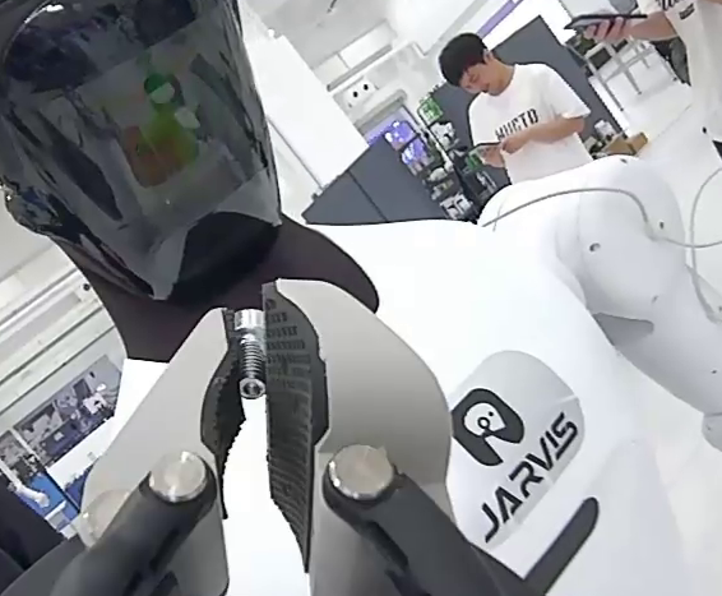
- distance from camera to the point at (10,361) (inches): 210.8
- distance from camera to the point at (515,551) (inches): 10.3
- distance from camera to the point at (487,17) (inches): 249.4
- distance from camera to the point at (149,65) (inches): 10.8
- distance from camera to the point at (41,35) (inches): 9.5
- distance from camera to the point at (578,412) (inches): 11.5
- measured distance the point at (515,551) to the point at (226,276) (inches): 8.4
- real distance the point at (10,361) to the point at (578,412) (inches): 241.2
